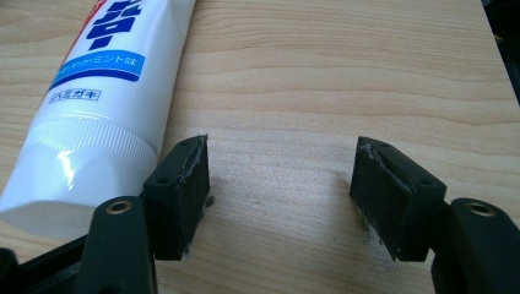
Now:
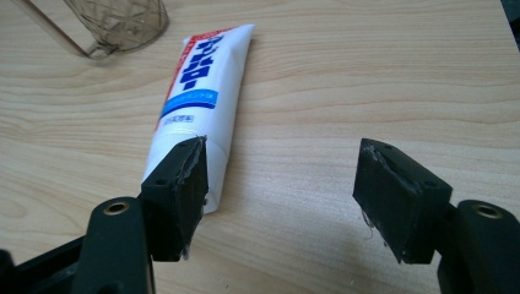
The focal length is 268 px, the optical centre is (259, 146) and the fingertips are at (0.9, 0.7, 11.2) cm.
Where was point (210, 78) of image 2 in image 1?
[134, 35]
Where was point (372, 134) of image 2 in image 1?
[348, 129]
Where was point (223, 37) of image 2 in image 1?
out of view
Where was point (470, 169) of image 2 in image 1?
[454, 174]
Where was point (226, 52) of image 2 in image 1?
[162, 2]
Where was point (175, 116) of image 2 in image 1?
[71, 91]
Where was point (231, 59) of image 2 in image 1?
[168, 13]
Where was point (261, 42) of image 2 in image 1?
[213, 1]
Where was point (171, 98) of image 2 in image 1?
[69, 60]
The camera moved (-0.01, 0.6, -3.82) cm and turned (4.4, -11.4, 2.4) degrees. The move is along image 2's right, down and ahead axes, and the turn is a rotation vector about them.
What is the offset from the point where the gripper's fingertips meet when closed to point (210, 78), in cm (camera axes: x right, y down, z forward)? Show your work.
Match in image 1: (134, 35)
Lens distortion: small
With the camera's turn undone = (134, 35) rotated by (-4.4, 11.4, -2.4) degrees = (193, 69)
Parallax in x = 193 - 210 = -17 px
Pixels from centre = 193 - 259 = -66 px
Depth = (focal length × move right - pixels from centre × move ahead) / parallax = (268 × (-0.01) - (-66) × (-3.82)) / (-17) = (-2.68 - 252.12) / (-17) = -254.8 / (-17) = 15.0 cm
Right of the camera = (x - centre x) × depth / focal length = (210 - 259) × 15.0 / 268 = -2.7 cm
Down from the camera = (y - centre y) × depth / focal length = (78 - 146) × 15.0 / 268 = -3.8 cm
From the fingertips = (right, down, depth) - fingertips = (-2.7, -3.8, 15.0) - (0.9, 0.7, 11.2) = (-3.6, -4.5, 3.8) cm
Between the fingers? no
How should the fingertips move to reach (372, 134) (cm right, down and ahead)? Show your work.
Match in image 1: (348, 129)
Lens distortion: small
With the camera's turn undone = (348, 129) rotated by (-4.4, 11.4, -2.4) degrees = (412, 144)
Parallax in x = 412 - 372 = 40 px
Pixels from centre = 412 - 259 = 153 px
Depth = (focal length × move right - pixels from centre × move ahead) / parallax = (268 × (-0.01) - 153 × (-3.82)) / 40 = (-2.68 - (-584.46)) / 40 = 581.78 / 40 = 14.5 cm
Right of the camera = (x - centre x) × depth / focal length = (372 - 259) × 14.5 / 268 = 6.1 cm
Down from the camera = (y - centre y) × depth / focal length = (134 - 146) × 14.5 / 268 = -0.6 cm
From the fingertips = (right, down, depth) - fingertips = (6.1, -0.6, 14.5) - (0.9, 0.7, 11.2) = (5.2, -1.3, 3.3) cm
Between the fingers? no
